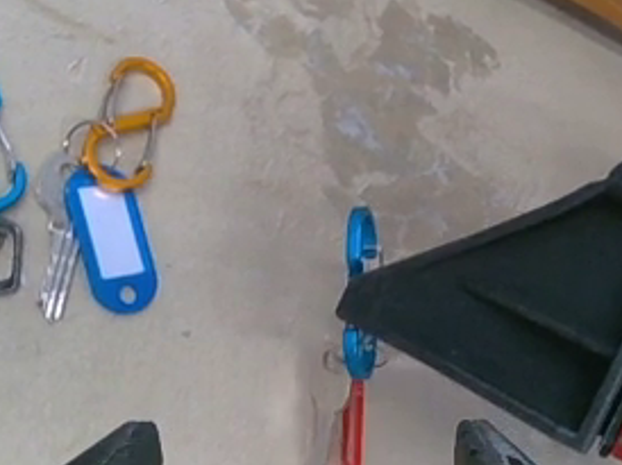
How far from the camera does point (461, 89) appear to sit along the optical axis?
0.375m

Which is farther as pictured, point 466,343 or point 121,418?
point 121,418

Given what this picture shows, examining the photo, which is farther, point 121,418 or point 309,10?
point 309,10

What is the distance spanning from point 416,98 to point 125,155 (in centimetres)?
12.7

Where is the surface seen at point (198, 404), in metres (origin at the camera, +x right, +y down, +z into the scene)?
(-0.035, 0.054, 0.276)

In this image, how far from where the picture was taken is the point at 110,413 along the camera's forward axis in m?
0.263

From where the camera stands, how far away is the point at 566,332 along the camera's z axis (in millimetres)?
208

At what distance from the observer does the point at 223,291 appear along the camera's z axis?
0.294 meters

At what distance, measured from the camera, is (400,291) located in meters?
0.235

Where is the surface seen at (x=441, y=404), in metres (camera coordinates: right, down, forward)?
(0.048, 0.063, 0.317)

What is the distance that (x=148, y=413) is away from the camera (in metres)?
0.268

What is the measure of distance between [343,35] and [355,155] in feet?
0.170

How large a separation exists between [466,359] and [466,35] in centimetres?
20.3

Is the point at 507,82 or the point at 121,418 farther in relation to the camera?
the point at 507,82

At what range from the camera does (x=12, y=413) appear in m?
0.251

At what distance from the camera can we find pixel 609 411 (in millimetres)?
197

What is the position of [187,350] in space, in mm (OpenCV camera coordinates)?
(-39, 38, 281)

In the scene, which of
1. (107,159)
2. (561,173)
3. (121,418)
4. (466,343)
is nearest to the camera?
(466,343)

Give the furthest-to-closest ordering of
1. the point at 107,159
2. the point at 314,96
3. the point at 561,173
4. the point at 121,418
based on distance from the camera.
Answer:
the point at 561,173 > the point at 314,96 > the point at 107,159 > the point at 121,418

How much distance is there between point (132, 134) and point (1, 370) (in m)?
0.088

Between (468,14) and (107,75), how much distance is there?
169 mm

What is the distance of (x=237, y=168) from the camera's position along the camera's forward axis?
1.023ft

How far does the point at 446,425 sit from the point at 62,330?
5.47 inches
